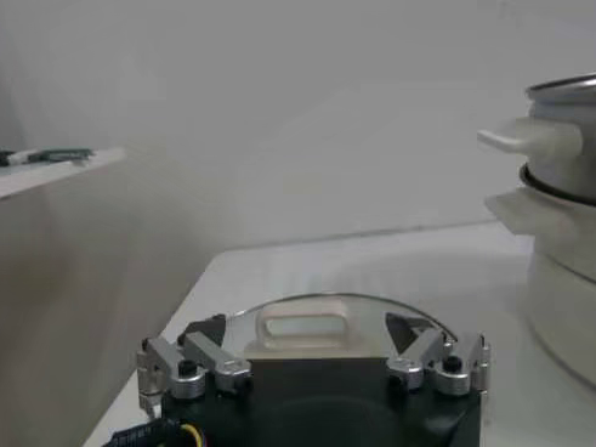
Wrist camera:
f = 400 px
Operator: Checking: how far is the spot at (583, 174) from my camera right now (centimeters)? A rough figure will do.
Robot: 27 cm
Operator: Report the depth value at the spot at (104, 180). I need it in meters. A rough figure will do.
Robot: 0.70 m
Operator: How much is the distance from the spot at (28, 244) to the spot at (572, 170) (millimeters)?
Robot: 855 mm
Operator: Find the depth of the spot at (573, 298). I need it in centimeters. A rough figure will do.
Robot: 30 cm
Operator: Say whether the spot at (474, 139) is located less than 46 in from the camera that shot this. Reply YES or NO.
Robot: YES
